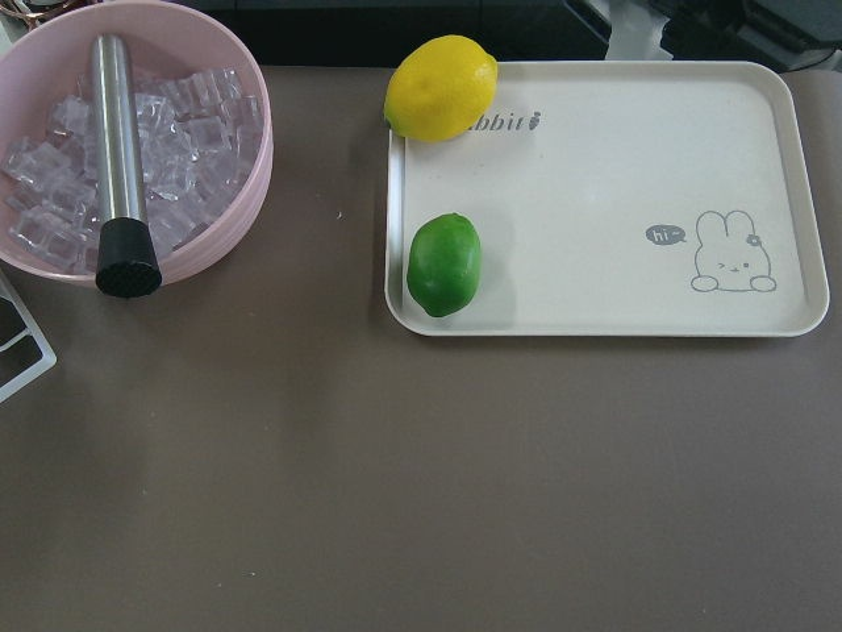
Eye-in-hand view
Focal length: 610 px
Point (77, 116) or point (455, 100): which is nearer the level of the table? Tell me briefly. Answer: Point (455, 100) is lower.
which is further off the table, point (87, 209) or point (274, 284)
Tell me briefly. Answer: Point (87, 209) is higher.
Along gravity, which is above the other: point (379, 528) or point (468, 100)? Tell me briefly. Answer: Point (468, 100) is higher.
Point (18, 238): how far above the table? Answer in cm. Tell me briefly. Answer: Its height is 7.6 cm.
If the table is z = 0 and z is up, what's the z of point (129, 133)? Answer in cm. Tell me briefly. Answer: Its height is 9.9 cm.
